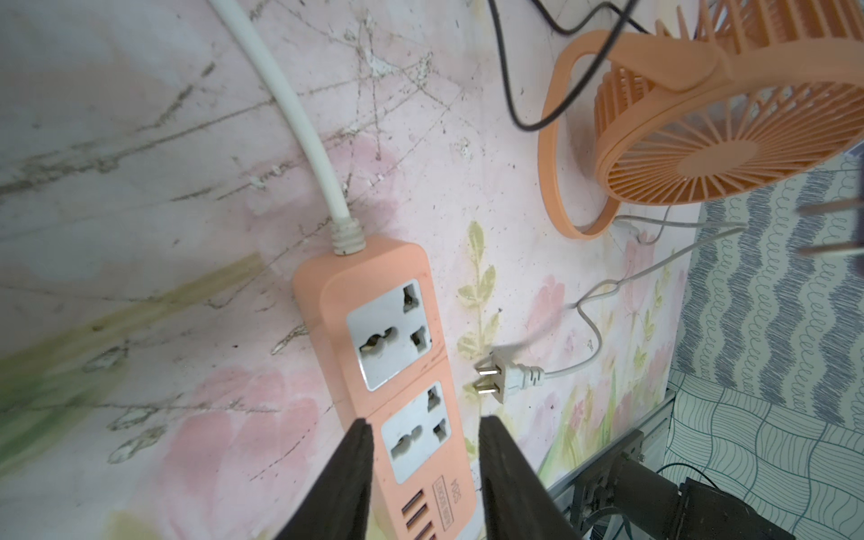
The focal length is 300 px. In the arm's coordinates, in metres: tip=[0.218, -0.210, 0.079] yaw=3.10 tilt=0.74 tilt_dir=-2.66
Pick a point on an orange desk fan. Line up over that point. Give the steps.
Orange desk fan: at (721, 111)
Spot straight below the gripper: (374, 389)
Offset right in the picture ≈ 0.168 m
Offset up in the picture ≈ 0.115 m
Picture right, in the arm's axes = (cos(yaw), sin(yaw)) = (cos(3.10), sin(3.10)) = (-0.999, 0.042)
Picture up, in the arm's axes = (-sin(yaw), cos(yaw)) = (-0.042, -0.999)
Move = offset right * picture right + offset up * picture up = 0.168 * (-0.999, 0.042) + 0.115 * (-0.042, -0.999) = (-0.173, -0.108) m
Target = tip + move = (0.218, -0.210) + (-0.173, -0.108) = (0.045, -0.318) m
Length of the move = sqrt((-0.173)^2 + (-0.108)^2) = 0.204 m
Already lined up (within 0.02 m)? 0.204 >= 0.02, so no
